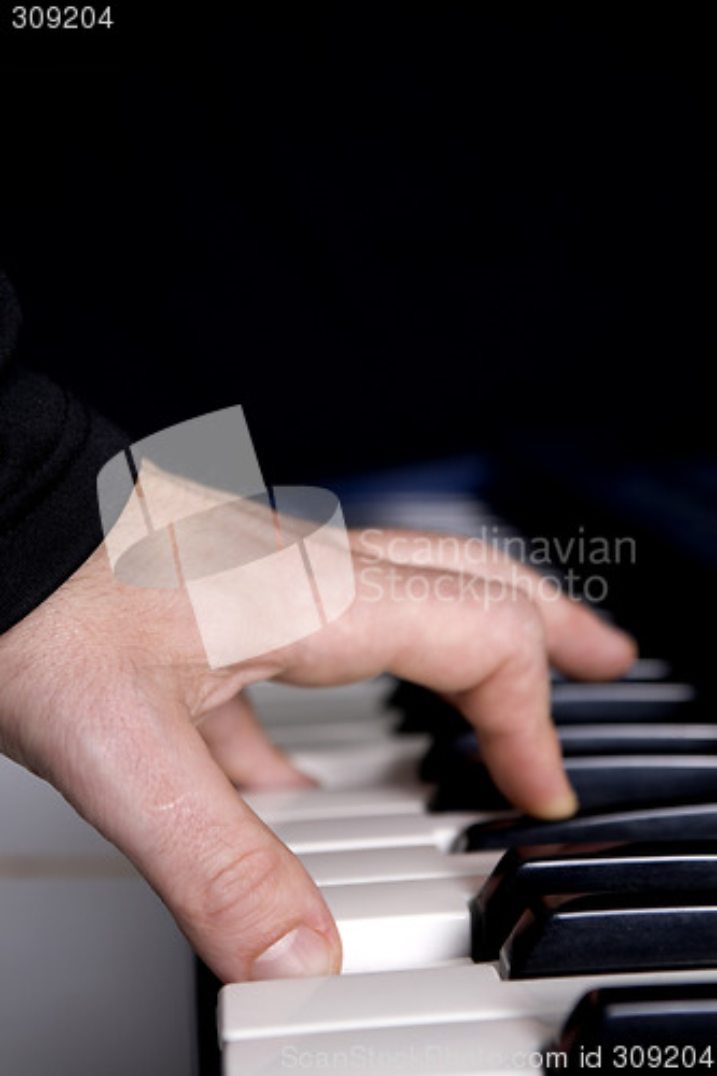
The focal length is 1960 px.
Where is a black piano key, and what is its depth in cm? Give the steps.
Location: (565, 706)
Endpoints: (392, 706), (698, 702)
Apparent size = sqrt((698 - 392)^2 + (706 - 702)^2) = 306 px
True size: about 8.0 cm
Distance from the camera = focal length * true size / apparent size = 1960 * 8.0 / 306 = 51.2 cm
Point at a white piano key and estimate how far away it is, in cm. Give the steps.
Location: (377, 831)
Endpoints: (280, 838), (496, 816)
Apparent size = sqrt((496 - 280)^2 + (838 - 816)^2) = 217 px
True size: about 4.9 cm
Distance from the camera = focal length * true size / apparent size = 1960 * 4.9 / 217 = 44.3 cm
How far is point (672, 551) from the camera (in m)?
0.543
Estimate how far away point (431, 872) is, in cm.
42.1
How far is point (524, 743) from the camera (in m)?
0.458
